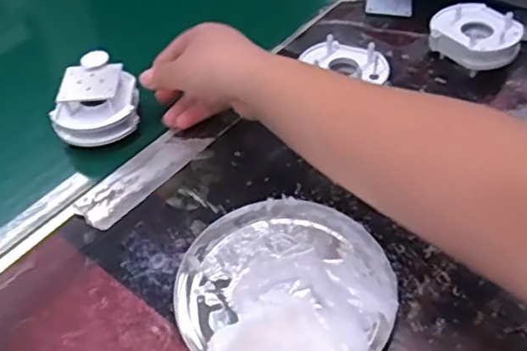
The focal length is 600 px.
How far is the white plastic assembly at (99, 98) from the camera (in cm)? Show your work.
Endpoints: (94, 50), (94, 147)
Actual size: about 7.6 cm
Size in the image = 147 - 50 = 97 px
Depth = focal length * actual size / size in the image = 600 * 7.6 / 97 = 47.0 cm
